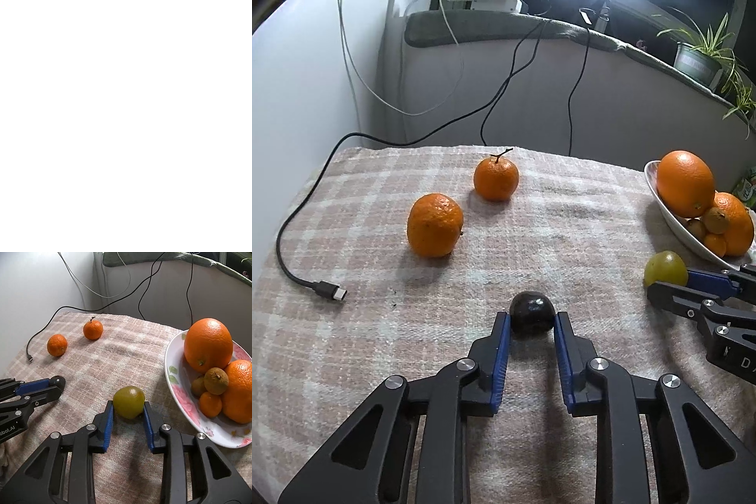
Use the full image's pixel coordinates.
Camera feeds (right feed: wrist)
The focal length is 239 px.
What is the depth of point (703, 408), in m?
0.049
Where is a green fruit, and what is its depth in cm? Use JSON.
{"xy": [666, 268], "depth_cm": 14.9}
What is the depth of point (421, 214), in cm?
12.4
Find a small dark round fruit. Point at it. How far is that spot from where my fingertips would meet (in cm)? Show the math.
Where the fingertips would meet: at (532, 320), depth ≈ 13.1 cm
Small dark round fruit: at (531, 316), depth ≈ 11.6 cm
Forward = object depth - fingertip depth = 11.6 - 13.1 = -1.5 cm
Right of the fingertips ≈ 0.0 cm
Down from the fingertips ≈ -0.6 cm
Straight-line distance = sqrt(forward^2 + right^2 + down^2) = sqrt((-1.5)^2 + 0.0^2 + (-0.6)^2) = 1.6 cm
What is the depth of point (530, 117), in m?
0.456
